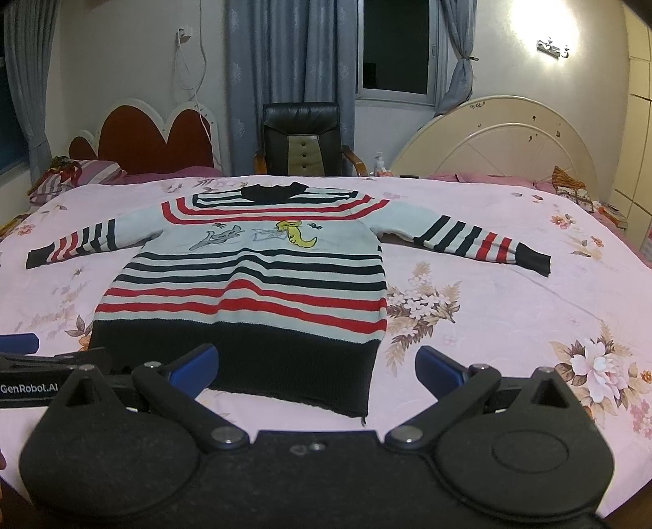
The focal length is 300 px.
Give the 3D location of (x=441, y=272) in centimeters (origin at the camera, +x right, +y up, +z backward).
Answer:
(17.8, 0.5, -42.8)

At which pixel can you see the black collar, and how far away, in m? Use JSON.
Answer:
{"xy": [277, 191], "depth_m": 0.664}

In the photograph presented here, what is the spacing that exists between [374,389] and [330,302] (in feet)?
0.429

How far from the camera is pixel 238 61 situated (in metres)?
1.383

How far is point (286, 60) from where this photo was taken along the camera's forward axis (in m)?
1.416

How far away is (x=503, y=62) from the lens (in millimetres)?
1327

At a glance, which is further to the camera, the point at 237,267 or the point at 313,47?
the point at 313,47

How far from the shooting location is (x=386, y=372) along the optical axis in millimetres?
292

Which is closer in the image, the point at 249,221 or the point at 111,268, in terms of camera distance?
the point at 111,268

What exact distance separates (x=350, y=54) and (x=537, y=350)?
174.3cm

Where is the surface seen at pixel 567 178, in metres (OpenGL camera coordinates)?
(1.874, 0.751, -1.652)

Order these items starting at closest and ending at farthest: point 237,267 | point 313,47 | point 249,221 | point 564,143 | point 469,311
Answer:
point 469,311, point 237,267, point 249,221, point 313,47, point 564,143

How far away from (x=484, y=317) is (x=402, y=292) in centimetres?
11.7

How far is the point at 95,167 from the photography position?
4.545ft

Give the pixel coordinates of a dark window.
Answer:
(397, 45)

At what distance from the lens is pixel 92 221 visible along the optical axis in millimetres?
579

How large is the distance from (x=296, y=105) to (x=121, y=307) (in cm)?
149.6

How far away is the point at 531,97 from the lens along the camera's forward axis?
4.695 ft

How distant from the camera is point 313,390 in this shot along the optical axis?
0.270 meters

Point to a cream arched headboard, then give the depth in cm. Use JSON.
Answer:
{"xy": [505, 138], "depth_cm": 161.8}

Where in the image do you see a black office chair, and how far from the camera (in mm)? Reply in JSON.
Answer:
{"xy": [302, 138], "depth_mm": 1537}
